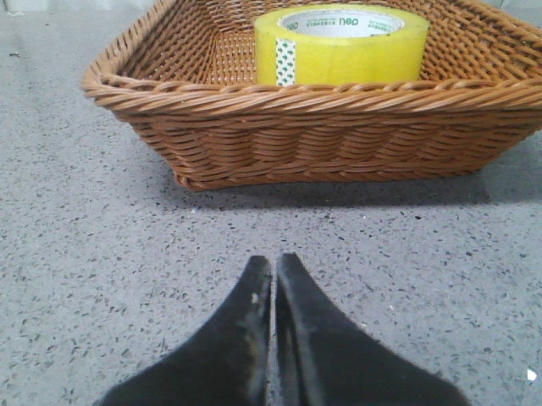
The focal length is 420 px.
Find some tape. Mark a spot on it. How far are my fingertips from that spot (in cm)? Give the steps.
Where the fingertips would meet: pixel (270, 304), depth ≈ 11.6 cm
Tape: pixel (341, 46), depth ≈ 23.3 cm
Forward = object depth − fingertip depth = 23.3 − 11.6 = 11.7 cm
Right of the fingertips ≈ 3.9 cm
Down from the fingertips ≈ -11.0 cm
Straight-line distance = √(forward² + right² + down²) = √(11.7² + 3.9² + (-11.0)²) = 16.5 cm
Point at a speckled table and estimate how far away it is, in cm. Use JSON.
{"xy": [102, 278], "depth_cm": 18.2}
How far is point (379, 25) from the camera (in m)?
0.298
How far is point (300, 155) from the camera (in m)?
0.210
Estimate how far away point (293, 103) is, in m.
0.172
